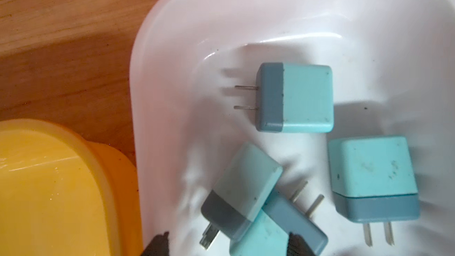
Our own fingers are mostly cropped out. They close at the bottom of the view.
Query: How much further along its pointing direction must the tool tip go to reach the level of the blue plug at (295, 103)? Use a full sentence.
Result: The gripper's remaining advance to be level with the blue plug at (295, 103) is 6.9 centimeters.
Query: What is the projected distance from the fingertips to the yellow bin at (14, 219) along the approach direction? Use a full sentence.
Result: In the pointing direction, the distance still to close between the jaws and the yellow bin at (14, 219) is 5.5 centimeters.
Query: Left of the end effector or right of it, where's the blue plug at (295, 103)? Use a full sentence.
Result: For alignment with the blue plug at (295, 103), the direction of travel is right.
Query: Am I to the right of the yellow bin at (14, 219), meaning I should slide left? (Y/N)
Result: Y
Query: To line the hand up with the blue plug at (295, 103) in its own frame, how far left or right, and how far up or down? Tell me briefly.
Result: Shift 4.4 centimeters right and 2.8 centimeters up.
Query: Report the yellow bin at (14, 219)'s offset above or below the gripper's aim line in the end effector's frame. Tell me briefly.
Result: The gripper should go 5.1 centimeters down.
